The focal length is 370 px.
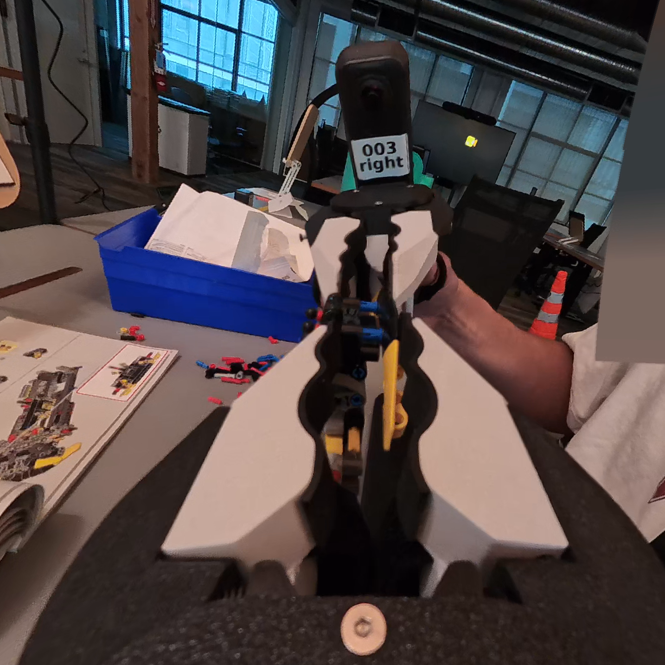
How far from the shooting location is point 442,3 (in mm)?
4951

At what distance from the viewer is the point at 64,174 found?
3849 mm

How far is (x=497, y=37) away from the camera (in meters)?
5.031

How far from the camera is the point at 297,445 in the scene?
0.269ft

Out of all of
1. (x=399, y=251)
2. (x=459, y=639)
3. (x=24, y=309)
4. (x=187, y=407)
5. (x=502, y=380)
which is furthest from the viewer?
(x=24, y=309)

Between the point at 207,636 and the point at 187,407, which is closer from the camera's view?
the point at 207,636

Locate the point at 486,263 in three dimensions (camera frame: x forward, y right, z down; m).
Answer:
(1.266, 0.535, -0.232)

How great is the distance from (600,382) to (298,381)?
36.0 centimetres

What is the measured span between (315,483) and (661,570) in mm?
61

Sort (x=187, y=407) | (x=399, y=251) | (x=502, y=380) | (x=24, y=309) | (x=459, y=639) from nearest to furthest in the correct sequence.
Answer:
(x=459, y=639) < (x=399, y=251) < (x=502, y=380) < (x=187, y=407) < (x=24, y=309)

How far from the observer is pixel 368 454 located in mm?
397

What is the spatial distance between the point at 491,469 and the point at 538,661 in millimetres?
35

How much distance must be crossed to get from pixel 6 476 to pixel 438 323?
375 millimetres

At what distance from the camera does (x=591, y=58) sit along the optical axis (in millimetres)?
4748

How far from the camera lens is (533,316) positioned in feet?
12.344

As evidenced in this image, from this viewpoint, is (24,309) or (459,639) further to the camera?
(24,309)

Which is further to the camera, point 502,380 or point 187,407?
point 187,407

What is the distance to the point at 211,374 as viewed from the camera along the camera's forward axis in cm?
47.2

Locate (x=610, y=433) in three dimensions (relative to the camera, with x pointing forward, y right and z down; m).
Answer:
(0.279, 0.229, 0.083)

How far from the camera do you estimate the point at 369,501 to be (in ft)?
1.109

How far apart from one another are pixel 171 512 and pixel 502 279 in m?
1.296

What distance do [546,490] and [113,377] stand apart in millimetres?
461

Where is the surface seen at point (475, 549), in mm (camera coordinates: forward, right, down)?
(59, 25, 38)
